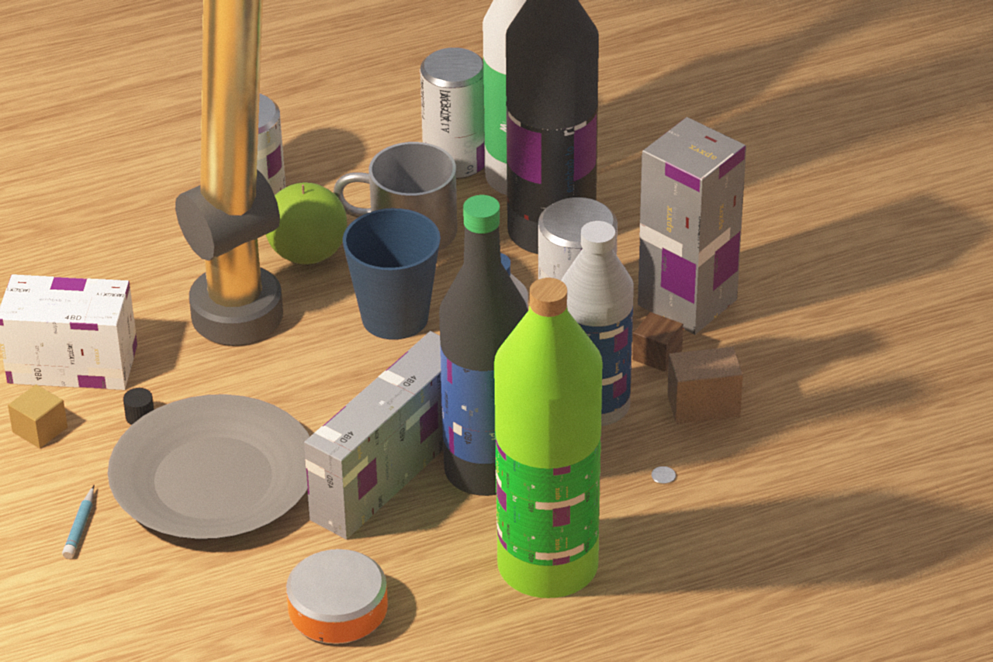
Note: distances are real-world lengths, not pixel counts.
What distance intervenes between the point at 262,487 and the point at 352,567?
0.522ft

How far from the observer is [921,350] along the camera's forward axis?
2.66m

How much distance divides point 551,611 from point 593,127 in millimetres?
522

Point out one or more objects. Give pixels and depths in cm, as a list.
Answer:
- cube [37, 415]: 255.5 cm
- can [454, 107]: 280.2 cm

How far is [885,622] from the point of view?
240.2 centimetres

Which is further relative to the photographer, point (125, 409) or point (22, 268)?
point (22, 268)

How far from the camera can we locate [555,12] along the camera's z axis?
2.61 meters

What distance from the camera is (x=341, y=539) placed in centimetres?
248.4

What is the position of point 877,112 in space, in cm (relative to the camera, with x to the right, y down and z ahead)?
(39.7, -22.8, 294.4)

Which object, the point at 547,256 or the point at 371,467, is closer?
the point at 371,467

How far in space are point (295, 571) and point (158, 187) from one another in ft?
1.97

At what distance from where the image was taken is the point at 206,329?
2.67 metres

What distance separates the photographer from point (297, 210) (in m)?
2.72

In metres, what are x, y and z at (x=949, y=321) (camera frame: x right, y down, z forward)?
(0.432, -0.009, 2.694)

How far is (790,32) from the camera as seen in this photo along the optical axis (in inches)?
120.21

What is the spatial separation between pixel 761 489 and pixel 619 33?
2.336 ft

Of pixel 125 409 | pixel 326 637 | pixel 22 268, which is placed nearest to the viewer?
pixel 326 637

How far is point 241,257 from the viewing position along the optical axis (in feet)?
8.63
